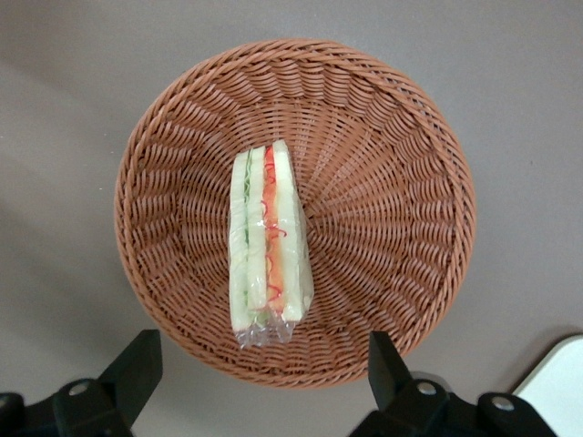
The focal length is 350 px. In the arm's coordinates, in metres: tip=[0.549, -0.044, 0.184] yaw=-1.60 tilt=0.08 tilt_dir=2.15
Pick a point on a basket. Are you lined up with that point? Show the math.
Basket: pixel (385, 188)
Going straight down, the gripper lands at: (282, 280)
Error right in the picture ≈ 0.084 m
Error up in the picture ≈ 0.049 m
Picture right, in the arm's axes = (cos(yaw), sin(yaw)) = (cos(-1.60), sin(-1.60)) = (-0.029, -1.000)
Picture up, in the arm's axes = (-sin(yaw), cos(yaw)) = (1.000, -0.029)
Move = error right · picture right + error up · picture up = 0.084 · (-0.029, -1.000) + 0.049 · (1.000, -0.029) = (0.047, -0.085) m
Goal = tip + move = (0.549, -0.044) + (0.047, -0.085) = (0.596, -0.129) m
Length of the move = √(0.047² + (-0.085)²) = 0.097 m
Lined up (within 0.02 m)? 0.097 ≥ 0.02, so no
